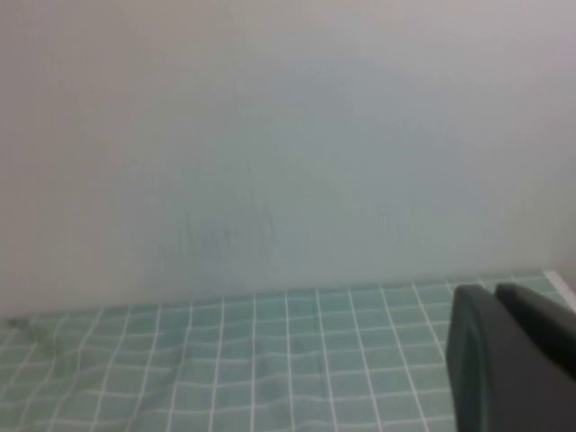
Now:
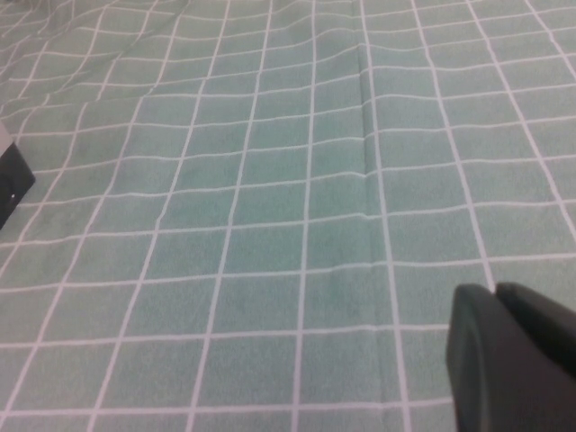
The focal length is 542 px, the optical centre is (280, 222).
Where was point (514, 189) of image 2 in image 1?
out of view
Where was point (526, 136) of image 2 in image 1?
out of view
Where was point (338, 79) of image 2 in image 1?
out of view
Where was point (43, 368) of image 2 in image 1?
out of view
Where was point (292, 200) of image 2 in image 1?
out of view
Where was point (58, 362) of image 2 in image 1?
out of view
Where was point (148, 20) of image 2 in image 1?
[147, 377]
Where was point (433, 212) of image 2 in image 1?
out of view
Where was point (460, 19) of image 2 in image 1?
[410, 418]
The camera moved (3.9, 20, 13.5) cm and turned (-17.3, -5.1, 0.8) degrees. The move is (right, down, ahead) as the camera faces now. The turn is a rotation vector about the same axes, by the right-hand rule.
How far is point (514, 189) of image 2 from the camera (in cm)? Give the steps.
Same point in image 1: out of view, so can't triangulate
Estimated depth ≈ 31.0 cm
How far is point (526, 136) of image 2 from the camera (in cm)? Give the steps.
Same point in image 1: out of view, so can't triangulate
Estimated depth ≈ 34.1 cm
